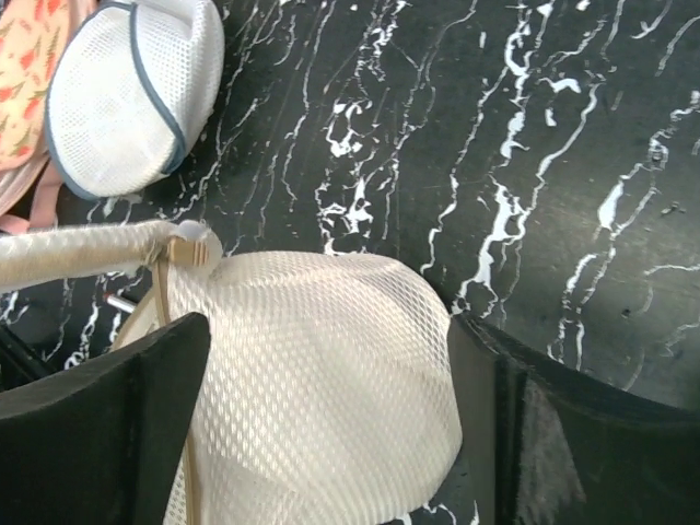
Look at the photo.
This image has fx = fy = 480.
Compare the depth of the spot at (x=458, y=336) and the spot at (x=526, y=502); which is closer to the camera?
the spot at (x=526, y=502)
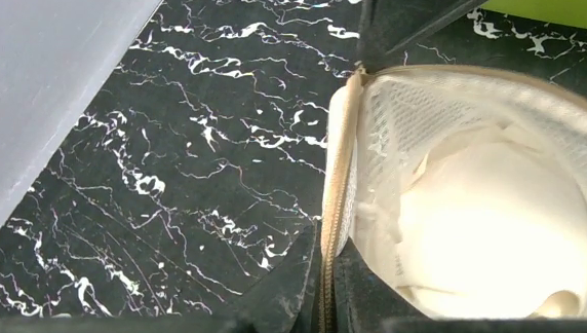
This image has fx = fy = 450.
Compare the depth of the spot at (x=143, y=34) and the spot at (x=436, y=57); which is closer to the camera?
the spot at (x=436, y=57)
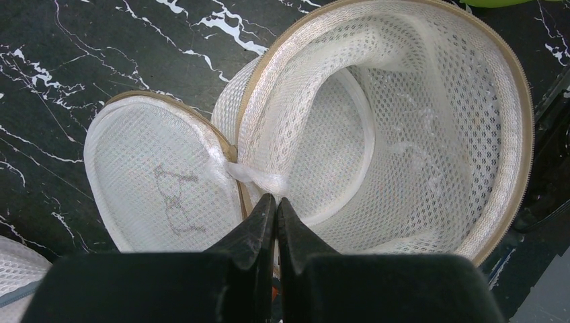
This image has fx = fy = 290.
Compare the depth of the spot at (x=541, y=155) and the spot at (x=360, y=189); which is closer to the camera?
the spot at (x=360, y=189)
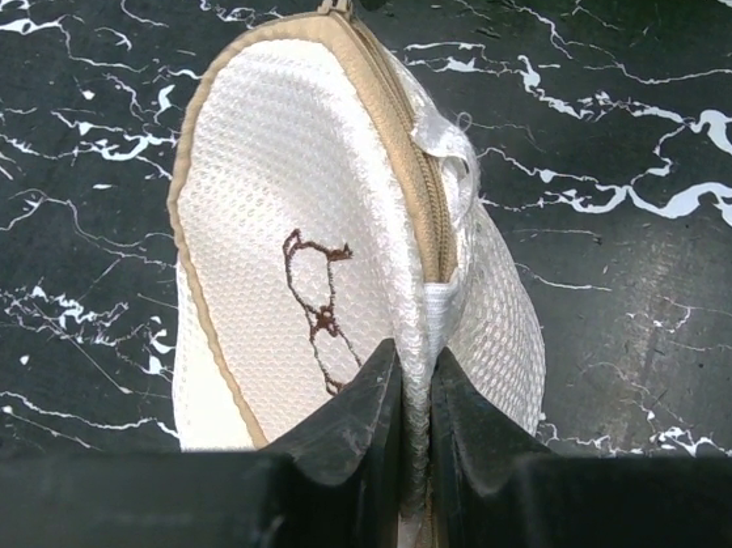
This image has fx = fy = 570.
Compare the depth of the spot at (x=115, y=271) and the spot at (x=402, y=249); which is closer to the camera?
the spot at (x=402, y=249)
